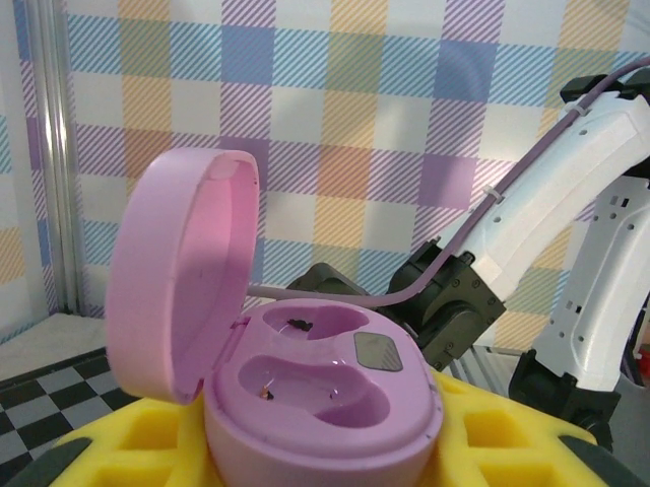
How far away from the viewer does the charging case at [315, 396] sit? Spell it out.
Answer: seven centimetres
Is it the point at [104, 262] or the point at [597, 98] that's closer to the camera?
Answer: the point at [597, 98]
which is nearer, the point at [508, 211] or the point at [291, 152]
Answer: the point at [508, 211]
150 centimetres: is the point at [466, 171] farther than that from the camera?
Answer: no
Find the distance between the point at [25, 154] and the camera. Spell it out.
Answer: sixty-six centimetres
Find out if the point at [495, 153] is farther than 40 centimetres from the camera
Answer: yes
